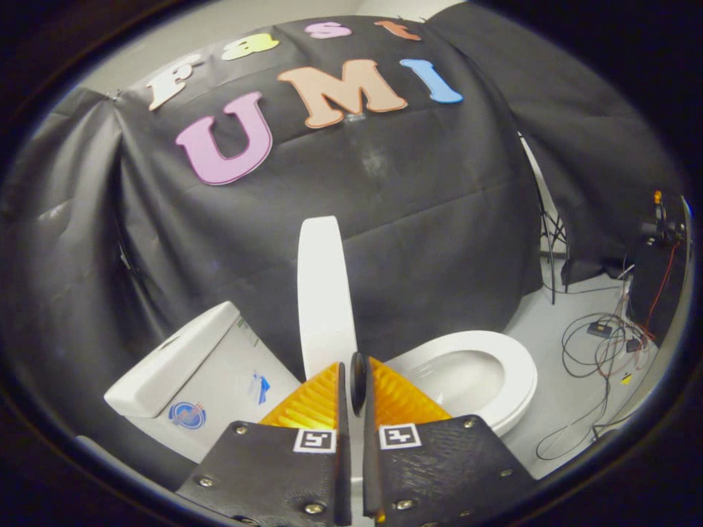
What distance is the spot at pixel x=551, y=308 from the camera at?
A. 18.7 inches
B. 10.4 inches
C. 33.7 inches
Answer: C. 33.7 inches
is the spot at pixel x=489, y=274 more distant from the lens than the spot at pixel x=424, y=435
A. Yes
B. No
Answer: A. Yes
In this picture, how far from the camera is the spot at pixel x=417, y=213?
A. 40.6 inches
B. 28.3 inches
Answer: B. 28.3 inches
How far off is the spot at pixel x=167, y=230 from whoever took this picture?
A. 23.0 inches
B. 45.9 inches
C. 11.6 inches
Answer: A. 23.0 inches
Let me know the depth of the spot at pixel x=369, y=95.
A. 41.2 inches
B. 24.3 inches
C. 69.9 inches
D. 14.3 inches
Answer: B. 24.3 inches
